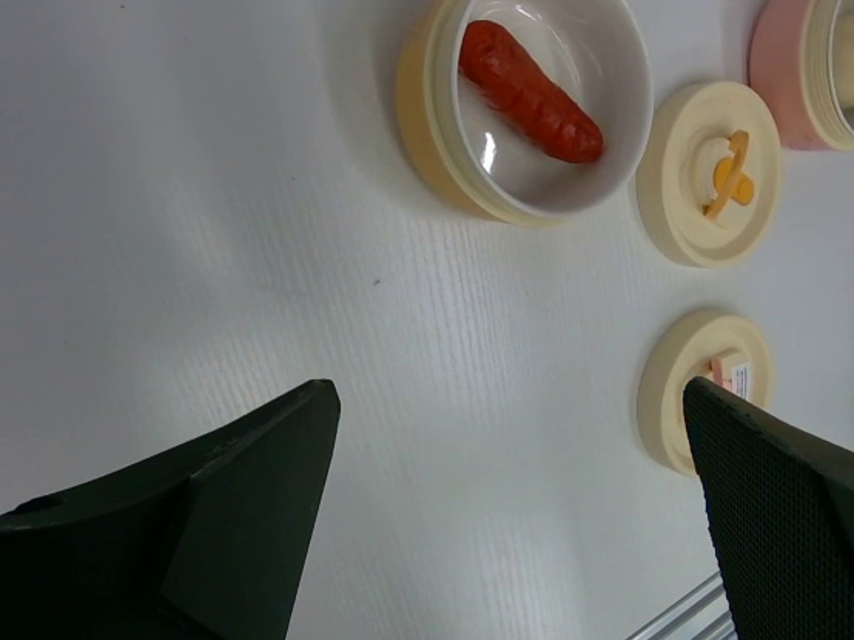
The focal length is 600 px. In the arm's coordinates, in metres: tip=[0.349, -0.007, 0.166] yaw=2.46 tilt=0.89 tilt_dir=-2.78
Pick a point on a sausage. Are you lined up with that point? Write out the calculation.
Sausage: pixel (498, 65)
Spot straight below the gripper: (337, 321)
Error right in the picture ~ 0.056 m
Error up in the picture ~ 0.107 m
Picture right, in the arm's axes = (cos(yaw), sin(yaw)) = (cos(2.46), sin(2.46)) = (-0.777, 0.630)
Picture up, in the arm's axes = (-sin(yaw), cos(yaw)) = (-0.630, -0.777)
Move = error right * picture right + error up * picture up = 0.056 * (-0.777, 0.630) + 0.107 * (-0.630, -0.777) = (-0.111, -0.048) m
Target = tip + move = (0.349, -0.007) + (-0.111, -0.048) = (0.238, -0.055) m
Distance to move = sqrt((-0.111)**2 + (-0.048)**2) = 0.121 m
Lined up (within 0.02 m)? 0.121 >= 0.02, so no
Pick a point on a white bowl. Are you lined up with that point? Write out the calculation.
White bowl: pixel (560, 8)
Spot straight below the gripper: (337, 321)
Error right in the picture ~ 0.103 m
Error up in the picture ~ 0.144 m
Picture right, in the arm's axes = (cos(yaw), sin(yaw)) = (cos(2.46), sin(2.46)) = (-0.777, 0.630)
Picture up, in the arm's axes = (-sin(yaw), cos(yaw)) = (-0.630, -0.777)
Move = error right * picture right + error up * picture up = 0.103 * (-0.777, 0.630) + 0.144 * (-0.630, -0.777) = (-0.171, -0.047) m
Target = tip + move = (0.349, -0.007) + (-0.171, -0.047) = (0.178, -0.054) m
Distance to move = sqrt((-0.171)**2 + (-0.047)**2) = 0.177 m
Lined up (within 0.02 m)? 0.177 >= 0.02, so no
